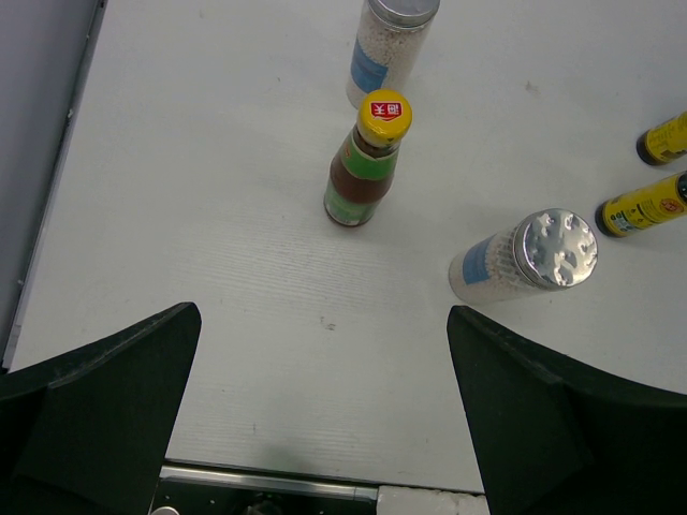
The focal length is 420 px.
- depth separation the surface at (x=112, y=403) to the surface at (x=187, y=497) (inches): 11
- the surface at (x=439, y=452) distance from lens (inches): 16
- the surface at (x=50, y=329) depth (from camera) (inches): 15
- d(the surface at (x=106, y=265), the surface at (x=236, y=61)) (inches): 10
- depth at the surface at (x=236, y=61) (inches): 18
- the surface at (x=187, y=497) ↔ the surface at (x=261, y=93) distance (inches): 16
